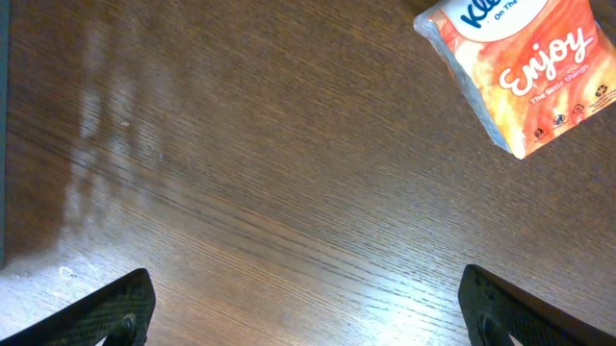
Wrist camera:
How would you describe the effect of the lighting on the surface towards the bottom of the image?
Bright, glossy reflections
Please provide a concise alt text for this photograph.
An orange, white and blue packet lies on a brown wooden surface, with two dark gripper tips visible at the lower edge.
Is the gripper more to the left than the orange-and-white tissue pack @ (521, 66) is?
Yes.
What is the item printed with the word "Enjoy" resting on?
It is resting on a dark brown wood-grain surface.
